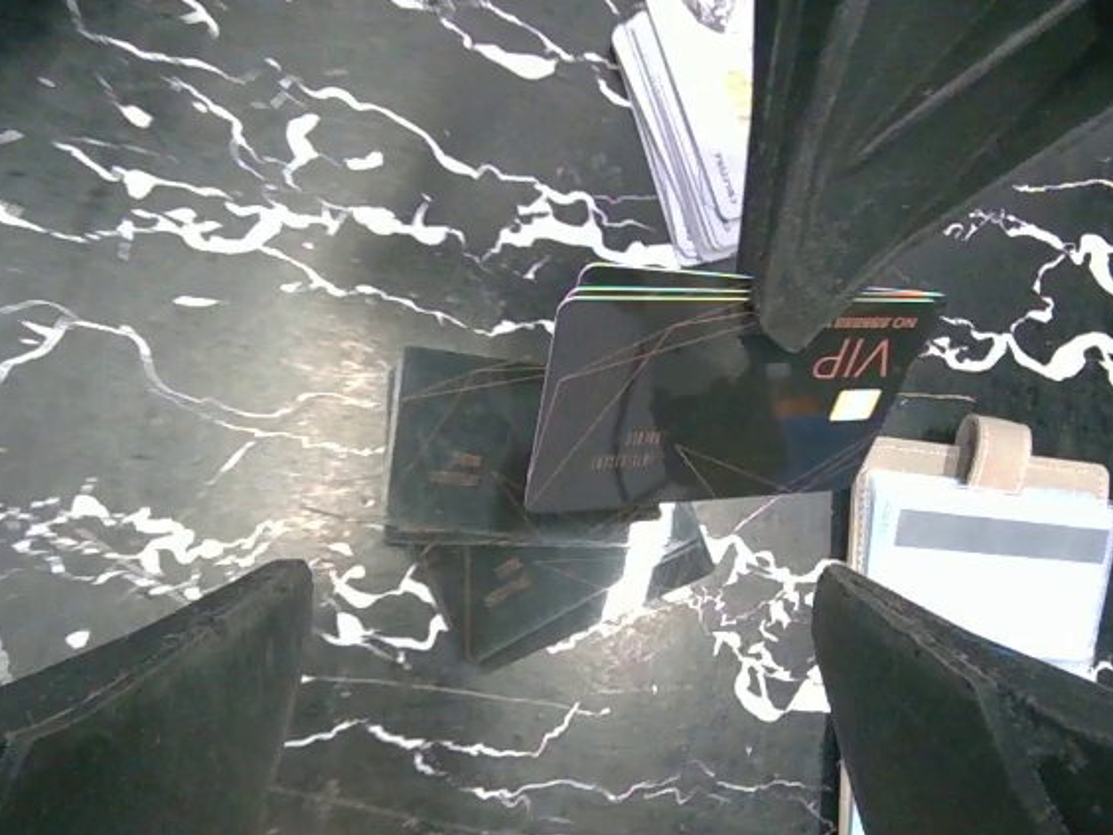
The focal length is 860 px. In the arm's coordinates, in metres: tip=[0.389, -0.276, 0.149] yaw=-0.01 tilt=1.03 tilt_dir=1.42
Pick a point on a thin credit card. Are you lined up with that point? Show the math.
Thin credit card: at (687, 413)
Spot straight below the gripper: (479, 589)
Offset right in the image ≈ 0.032 m
Offset up in the image ≈ 0.036 m
Image right, in the arm's axes = (cos(yaw), sin(yaw)) = (cos(-0.01), sin(-0.01)) = (1.000, -0.010)
Image up, in the arm's axes = (-sin(yaw), cos(yaw)) = (0.010, 1.000)
Move = offset right · image right + offset up · image up = 0.032 · (1.000, -0.010) + 0.036 · (0.010, 1.000) = (0.032, 0.036) m
New position = tip + move = (0.389, -0.276) + (0.032, 0.036) = (0.421, -0.240) m
Distance to move = √(0.032² + 0.036²) = 0.048 m
Lined up (within 0.02 m)? 0.048 ≥ 0.02, so no
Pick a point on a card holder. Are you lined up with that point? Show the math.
Card holder: at (989, 462)
Spot straight below the gripper: (479, 589)
Offset right in the image ≈ 0.171 m
Offset up in the image ≈ 0.044 m
Image right, in the arm's axes = (cos(yaw), sin(yaw)) = (cos(-0.01), sin(-0.01)) = (1.000, -0.010)
Image up, in the arm's axes = (-sin(yaw), cos(yaw)) = (0.010, 1.000)
Move = offset right · image right + offset up · image up = 0.171 · (1.000, -0.010) + 0.044 · (0.010, 1.000) = (0.171, 0.042) m
New position = tip + move = (0.389, -0.276) + (0.171, 0.042) = (0.560, -0.234) m
Distance to move = √(0.171² + 0.042²) = 0.176 m
Lined up (within 0.02 m)? 0.176 ≥ 0.02, so no
